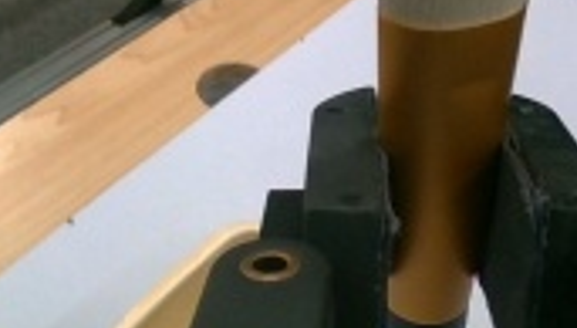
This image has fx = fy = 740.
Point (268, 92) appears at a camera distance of 47 cm.
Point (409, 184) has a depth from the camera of 9 cm.
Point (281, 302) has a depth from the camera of 7 cm.
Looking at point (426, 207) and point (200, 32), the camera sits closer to point (426, 207).
